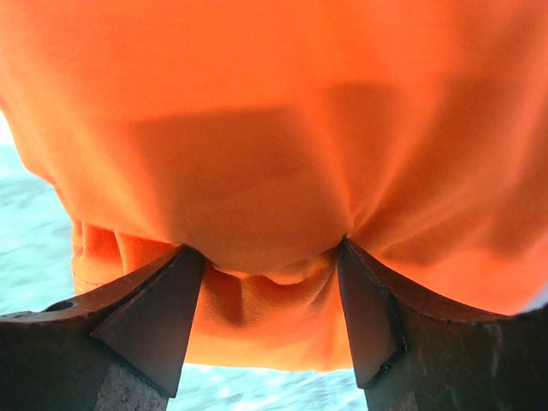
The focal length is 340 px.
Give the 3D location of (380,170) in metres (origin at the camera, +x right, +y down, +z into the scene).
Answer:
(0.039, -0.013, 0.133)

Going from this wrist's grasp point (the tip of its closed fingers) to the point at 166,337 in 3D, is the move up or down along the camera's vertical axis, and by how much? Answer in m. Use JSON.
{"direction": "down", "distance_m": 0.023}

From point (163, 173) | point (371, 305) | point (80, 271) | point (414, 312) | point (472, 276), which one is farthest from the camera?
point (472, 276)

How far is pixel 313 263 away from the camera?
5.60 inches

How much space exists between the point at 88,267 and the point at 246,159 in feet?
0.265

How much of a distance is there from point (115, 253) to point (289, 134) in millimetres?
86

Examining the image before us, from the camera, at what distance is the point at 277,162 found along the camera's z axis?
12.3 centimetres

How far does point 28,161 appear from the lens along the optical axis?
4.79 inches

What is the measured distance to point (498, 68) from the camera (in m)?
0.115

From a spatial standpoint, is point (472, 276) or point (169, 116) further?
point (472, 276)

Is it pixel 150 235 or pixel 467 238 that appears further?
pixel 467 238

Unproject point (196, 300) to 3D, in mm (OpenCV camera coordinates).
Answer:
(-34, 39, 136)

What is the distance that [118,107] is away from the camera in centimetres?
10.8

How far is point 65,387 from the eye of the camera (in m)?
0.060

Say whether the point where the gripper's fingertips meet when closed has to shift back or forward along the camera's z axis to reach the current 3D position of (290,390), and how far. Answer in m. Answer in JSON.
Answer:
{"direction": "forward", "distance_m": 0.122}

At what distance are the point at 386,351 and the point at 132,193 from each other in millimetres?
96

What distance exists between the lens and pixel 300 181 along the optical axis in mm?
127

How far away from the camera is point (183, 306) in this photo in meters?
0.119

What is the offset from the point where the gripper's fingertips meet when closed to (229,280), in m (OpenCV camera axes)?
(-0.017, 0.015, -0.005)

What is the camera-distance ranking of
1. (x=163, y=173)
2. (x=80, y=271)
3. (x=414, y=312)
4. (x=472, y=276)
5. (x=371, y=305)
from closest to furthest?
(x=414, y=312) → (x=371, y=305) → (x=163, y=173) → (x=80, y=271) → (x=472, y=276)

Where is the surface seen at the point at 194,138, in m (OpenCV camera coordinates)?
(-0.030, -0.022, 0.115)

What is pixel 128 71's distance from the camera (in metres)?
0.104

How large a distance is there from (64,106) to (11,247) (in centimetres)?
8.8

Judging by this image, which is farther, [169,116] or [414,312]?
[169,116]

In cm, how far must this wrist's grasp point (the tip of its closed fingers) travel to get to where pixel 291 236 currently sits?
2.0

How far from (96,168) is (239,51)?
0.063m

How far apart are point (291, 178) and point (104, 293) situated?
0.235 ft
